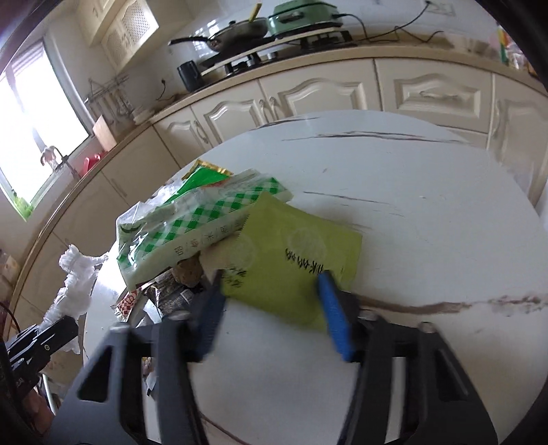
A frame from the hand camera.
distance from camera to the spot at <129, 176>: 1.005 metres
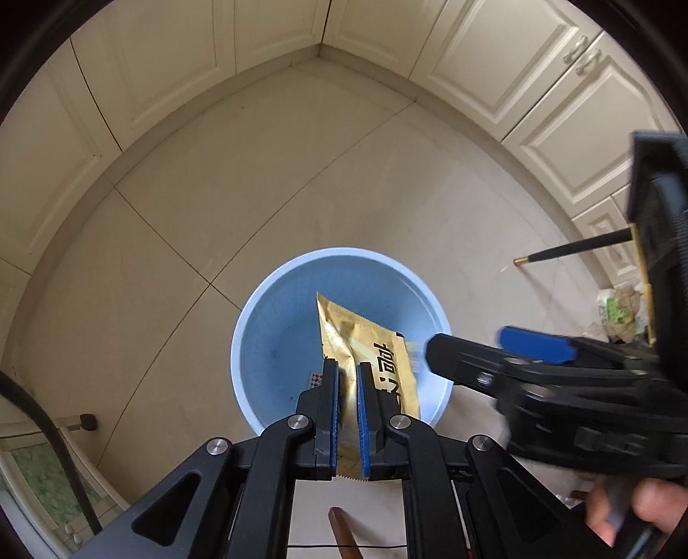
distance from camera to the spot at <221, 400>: 0.506 metres
